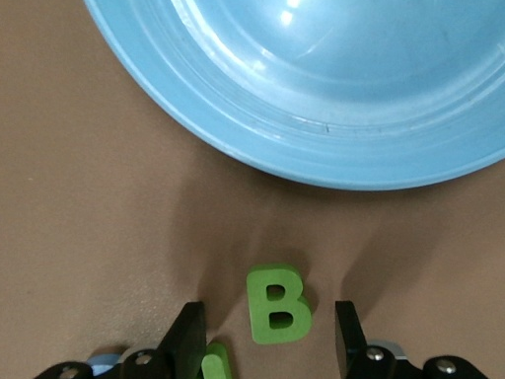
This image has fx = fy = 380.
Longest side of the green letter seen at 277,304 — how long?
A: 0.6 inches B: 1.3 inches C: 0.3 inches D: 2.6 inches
B
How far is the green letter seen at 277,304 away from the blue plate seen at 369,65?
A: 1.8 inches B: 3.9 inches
B
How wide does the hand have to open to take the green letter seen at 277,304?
0.9 inches.
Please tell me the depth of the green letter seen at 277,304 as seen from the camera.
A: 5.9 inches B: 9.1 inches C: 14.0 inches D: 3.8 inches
A
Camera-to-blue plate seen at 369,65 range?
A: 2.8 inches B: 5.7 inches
B
